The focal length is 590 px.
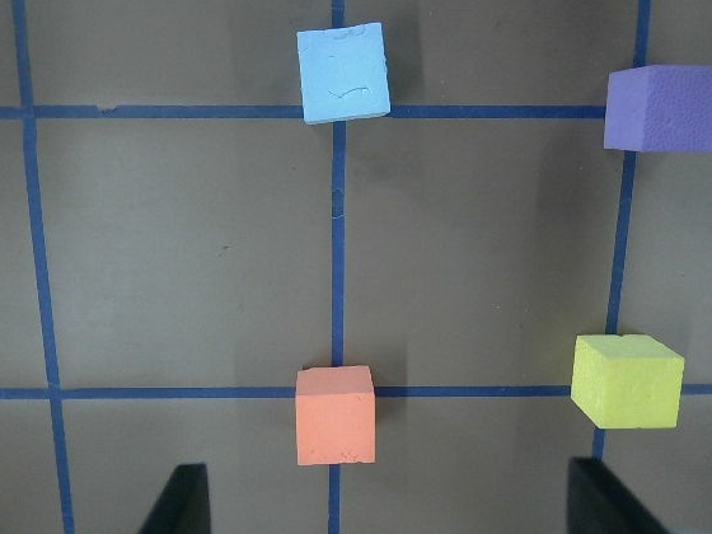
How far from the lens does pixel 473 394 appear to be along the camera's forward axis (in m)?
0.53

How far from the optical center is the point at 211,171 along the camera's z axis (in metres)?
0.47

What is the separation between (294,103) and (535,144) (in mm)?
197

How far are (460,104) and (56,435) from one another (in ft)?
1.47

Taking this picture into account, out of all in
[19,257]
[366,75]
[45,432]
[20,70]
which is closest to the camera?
[366,75]

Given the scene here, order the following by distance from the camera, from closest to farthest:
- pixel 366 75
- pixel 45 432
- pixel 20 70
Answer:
1. pixel 366 75
2. pixel 20 70
3. pixel 45 432

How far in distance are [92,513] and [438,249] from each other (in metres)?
0.39

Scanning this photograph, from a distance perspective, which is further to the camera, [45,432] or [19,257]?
[45,432]

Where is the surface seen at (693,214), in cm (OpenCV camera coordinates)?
(28.1, -4.4, 49.9)

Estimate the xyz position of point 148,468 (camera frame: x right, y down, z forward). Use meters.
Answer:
(-0.186, 0.181, 0.527)

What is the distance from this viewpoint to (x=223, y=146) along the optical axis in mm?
470

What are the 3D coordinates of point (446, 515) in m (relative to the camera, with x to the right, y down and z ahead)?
(0.084, 0.229, 0.550)

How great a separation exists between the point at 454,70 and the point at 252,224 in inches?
7.98

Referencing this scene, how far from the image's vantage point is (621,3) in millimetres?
460

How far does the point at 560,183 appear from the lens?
489 millimetres

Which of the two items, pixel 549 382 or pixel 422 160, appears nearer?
pixel 422 160

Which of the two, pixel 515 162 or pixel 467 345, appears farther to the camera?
pixel 467 345

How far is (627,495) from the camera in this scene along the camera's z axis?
4.95 inches

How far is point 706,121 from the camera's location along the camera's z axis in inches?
16.41

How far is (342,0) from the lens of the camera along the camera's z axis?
17.75 inches

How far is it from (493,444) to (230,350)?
0.819 ft

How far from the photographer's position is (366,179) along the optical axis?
481 millimetres

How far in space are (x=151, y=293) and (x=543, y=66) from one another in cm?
36.7
